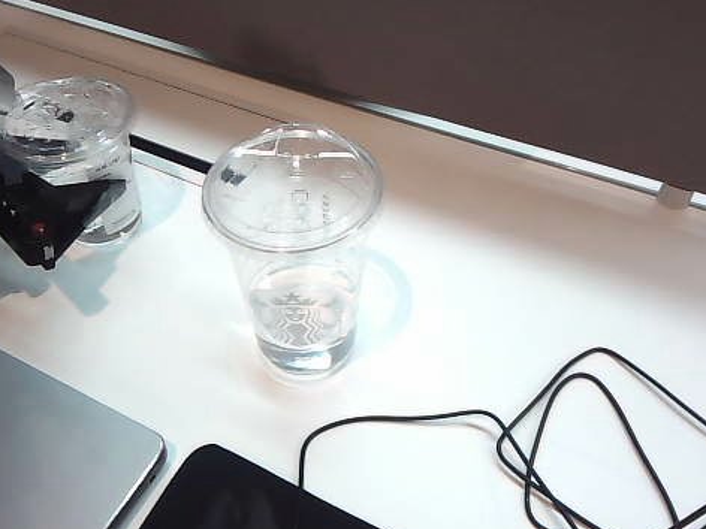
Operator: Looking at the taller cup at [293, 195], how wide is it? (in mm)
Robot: Around 78mm
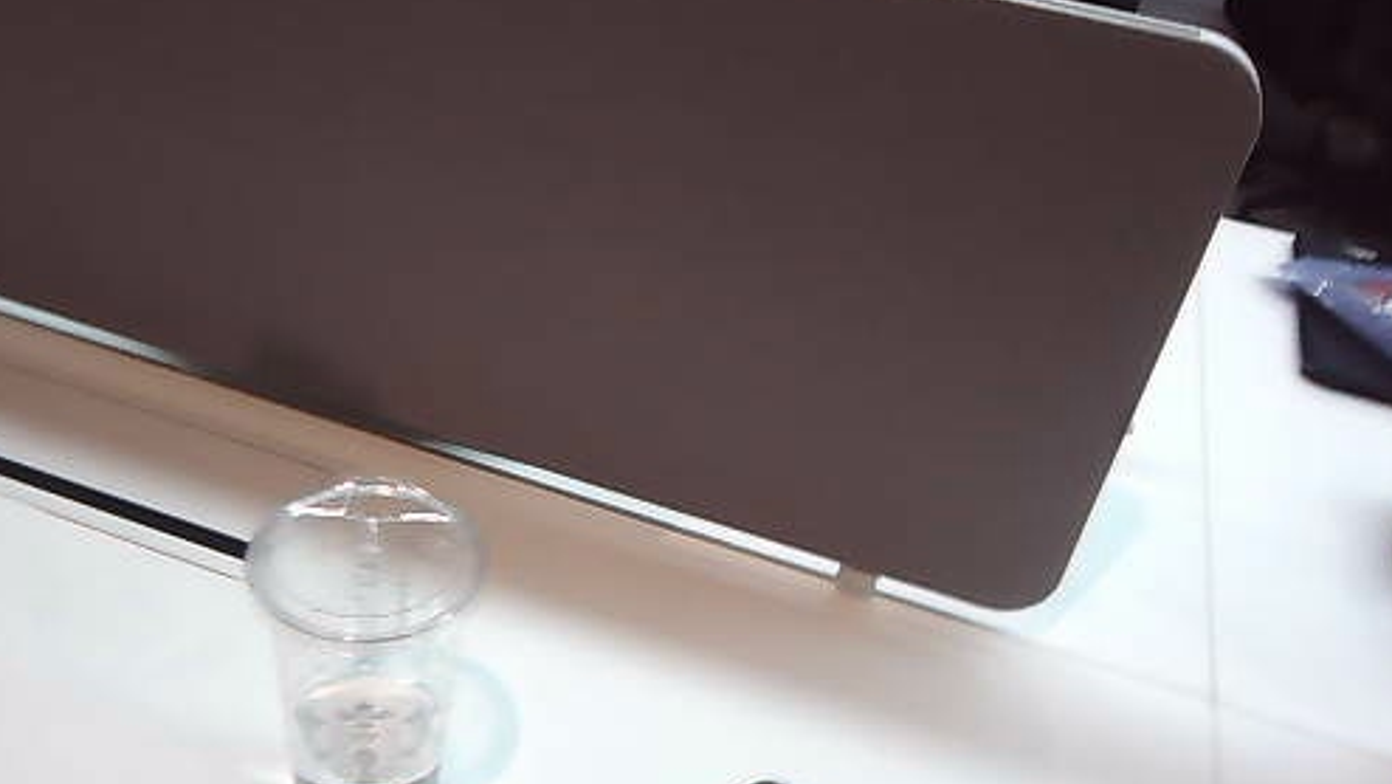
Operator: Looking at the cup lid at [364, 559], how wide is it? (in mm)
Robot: Around 92mm
